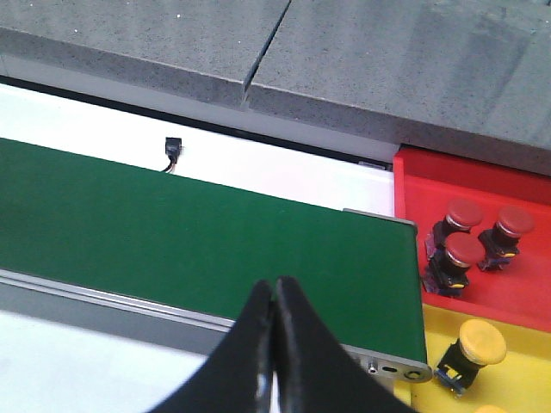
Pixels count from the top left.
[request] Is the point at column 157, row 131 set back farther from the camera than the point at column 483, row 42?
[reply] no
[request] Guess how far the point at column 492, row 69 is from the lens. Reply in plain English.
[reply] Maybe 67.5 cm.
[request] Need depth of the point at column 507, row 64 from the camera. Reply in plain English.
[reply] Close to 69.4 cm.
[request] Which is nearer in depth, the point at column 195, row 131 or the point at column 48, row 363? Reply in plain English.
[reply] The point at column 48, row 363, it seems.
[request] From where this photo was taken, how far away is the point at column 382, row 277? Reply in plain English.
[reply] Approximately 38.7 cm.
